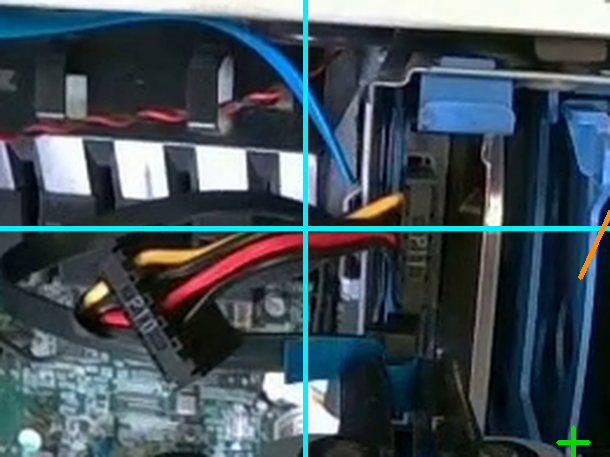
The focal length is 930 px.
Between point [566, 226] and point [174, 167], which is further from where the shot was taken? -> point [174, 167]
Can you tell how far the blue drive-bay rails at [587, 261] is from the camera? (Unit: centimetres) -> 18.8
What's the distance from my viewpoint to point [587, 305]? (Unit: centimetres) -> 19.0
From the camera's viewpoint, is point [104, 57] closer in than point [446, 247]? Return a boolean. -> False
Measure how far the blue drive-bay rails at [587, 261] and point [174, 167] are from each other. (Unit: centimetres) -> 10.3
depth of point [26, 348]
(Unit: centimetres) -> 34.0
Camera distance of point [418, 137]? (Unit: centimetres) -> 16.8
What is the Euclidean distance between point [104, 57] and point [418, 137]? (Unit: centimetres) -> 9.1
